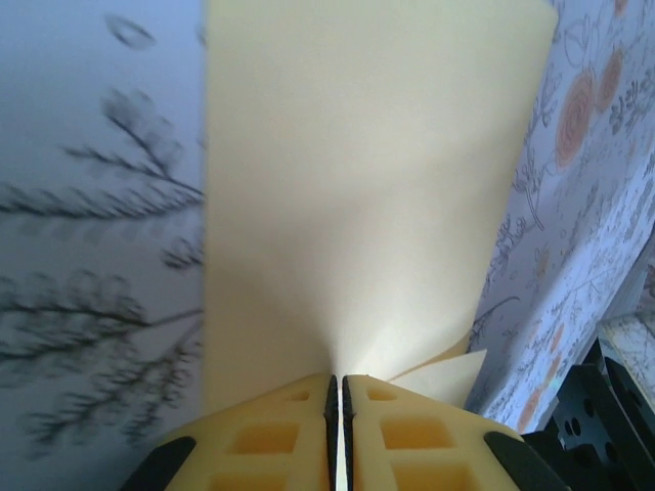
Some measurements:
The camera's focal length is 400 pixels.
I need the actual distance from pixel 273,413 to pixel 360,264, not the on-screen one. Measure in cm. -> Going straight from pixel 273,413 to pixel 360,264 covers 3.7 centimetres.
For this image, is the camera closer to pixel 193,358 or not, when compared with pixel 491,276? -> Yes
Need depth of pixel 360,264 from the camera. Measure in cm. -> From where the picture was taken, pixel 360,264 is about 9.1 centimetres away.
